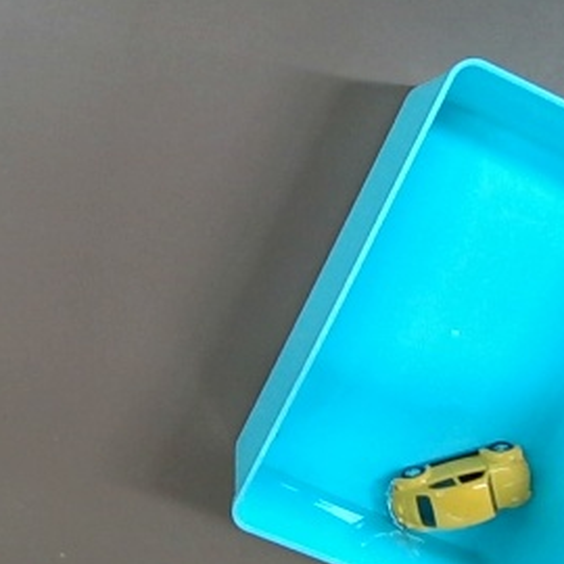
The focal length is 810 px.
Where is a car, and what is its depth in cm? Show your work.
Position in the image: (460, 489)
Edges: (390, 510), (529, 470)
Apparent size = sqrt((529 - 390)^2 + (510 - 470)^2) = 145 px
True size ≈ 10.6 cm
Distance = focal length * true size / apparent size = 810 * 10.6 / 145 = 59.2 cm
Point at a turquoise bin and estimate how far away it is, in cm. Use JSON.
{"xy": [544, 280], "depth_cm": 59.3}
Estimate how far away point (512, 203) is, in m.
0.582
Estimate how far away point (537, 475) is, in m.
0.615
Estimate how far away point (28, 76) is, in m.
0.558
